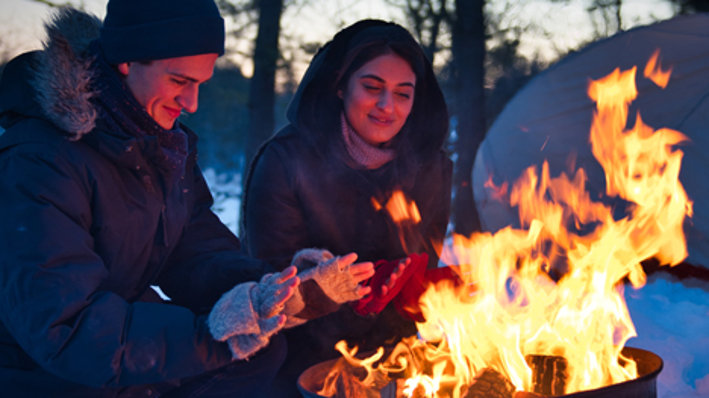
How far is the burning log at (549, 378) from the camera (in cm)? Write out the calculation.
Edges: (527, 362), (567, 362)
True span ≈ 15.9 cm
Apparent span = 567 - 527 = 40 px
Focal length ≈ 640 px
Depth = focal length * true span / apparent span = 640 * 15.9 / 40 = 254.4 cm
